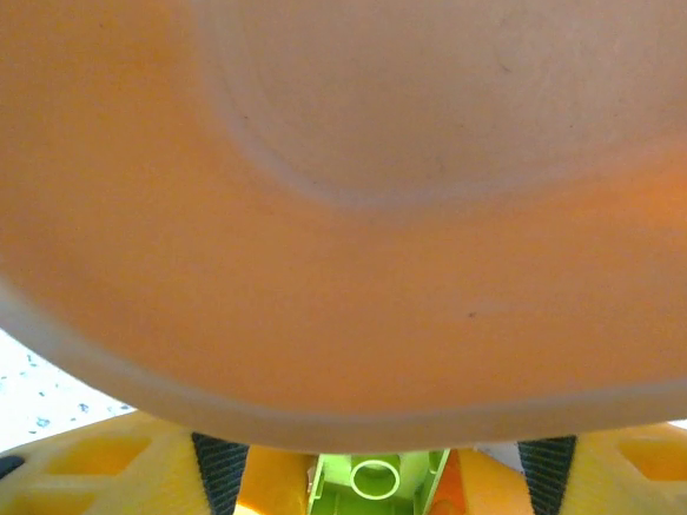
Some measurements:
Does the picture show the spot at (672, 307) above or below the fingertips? Above
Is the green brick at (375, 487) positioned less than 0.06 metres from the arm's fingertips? Yep
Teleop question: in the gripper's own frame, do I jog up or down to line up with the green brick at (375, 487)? Down
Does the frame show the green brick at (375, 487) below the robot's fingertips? Yep
